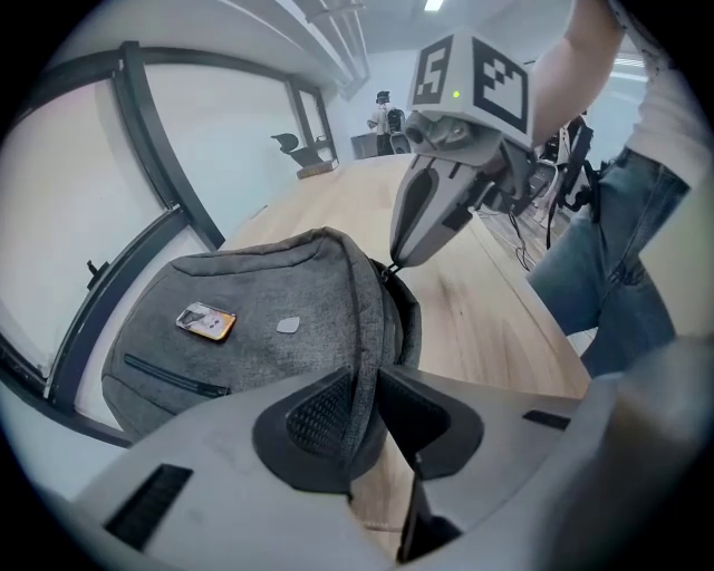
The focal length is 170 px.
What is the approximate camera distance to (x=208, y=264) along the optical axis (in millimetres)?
244

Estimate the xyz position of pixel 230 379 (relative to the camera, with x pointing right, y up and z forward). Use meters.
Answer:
(-0.130, -0.095, 0.131)

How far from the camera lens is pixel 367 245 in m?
0.274

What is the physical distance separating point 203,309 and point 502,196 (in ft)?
1.184

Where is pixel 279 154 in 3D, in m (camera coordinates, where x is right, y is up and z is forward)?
(-0.660, 1.077, 1.105)

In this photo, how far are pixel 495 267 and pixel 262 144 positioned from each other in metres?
1.534

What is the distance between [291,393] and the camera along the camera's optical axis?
7.0 cm

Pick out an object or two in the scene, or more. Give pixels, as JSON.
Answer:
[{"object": "bag", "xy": [363, 325]}]

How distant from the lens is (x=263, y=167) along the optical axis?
96.7 cm

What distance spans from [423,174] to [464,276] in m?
0.133

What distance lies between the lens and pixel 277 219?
0.461 m

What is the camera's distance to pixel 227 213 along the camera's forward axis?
728 mm

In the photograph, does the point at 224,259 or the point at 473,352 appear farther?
the point at 224,259

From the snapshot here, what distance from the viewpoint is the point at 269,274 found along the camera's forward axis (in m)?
0.207

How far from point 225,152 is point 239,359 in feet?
3.832

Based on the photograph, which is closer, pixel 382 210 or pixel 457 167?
pixel 457 167

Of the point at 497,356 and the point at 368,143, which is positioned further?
the point at 368,143

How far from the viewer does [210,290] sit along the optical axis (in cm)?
20.3
